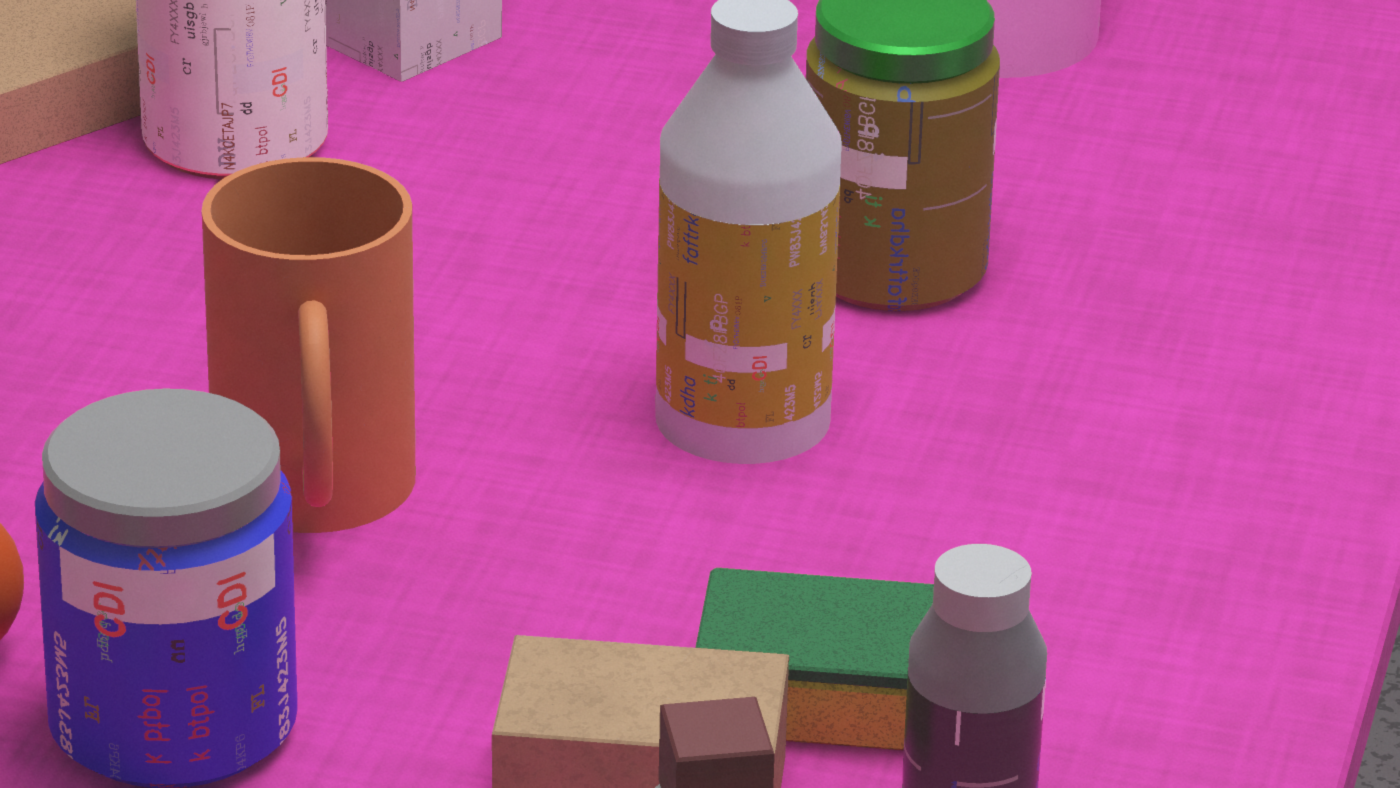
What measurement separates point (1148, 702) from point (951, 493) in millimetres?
141

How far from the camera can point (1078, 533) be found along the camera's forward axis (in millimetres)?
1678

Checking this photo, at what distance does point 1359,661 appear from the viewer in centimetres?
161.4

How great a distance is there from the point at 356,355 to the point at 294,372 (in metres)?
0.022

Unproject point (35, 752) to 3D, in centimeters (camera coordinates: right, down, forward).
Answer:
(-21.6, 11.7, 155.4)

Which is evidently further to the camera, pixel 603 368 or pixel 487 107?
pixel 487 107

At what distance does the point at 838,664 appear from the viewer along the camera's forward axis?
1.551m

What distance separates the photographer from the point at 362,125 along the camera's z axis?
1925mm

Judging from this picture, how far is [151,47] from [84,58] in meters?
0.047

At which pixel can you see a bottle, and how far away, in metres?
(747, 248), 1.666 metres

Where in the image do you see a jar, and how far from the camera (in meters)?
(909, 144), 1.763 meters

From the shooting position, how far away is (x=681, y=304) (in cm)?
169.0

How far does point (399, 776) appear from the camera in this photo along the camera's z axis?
154.7 cm

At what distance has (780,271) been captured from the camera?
65.87 inches

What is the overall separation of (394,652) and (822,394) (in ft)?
0.666

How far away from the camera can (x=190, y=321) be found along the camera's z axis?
5.873ft

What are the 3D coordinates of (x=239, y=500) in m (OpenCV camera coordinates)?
(-0.144, 0.033, 1.491)

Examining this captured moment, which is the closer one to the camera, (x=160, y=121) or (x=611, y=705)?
(x=611, y=705)
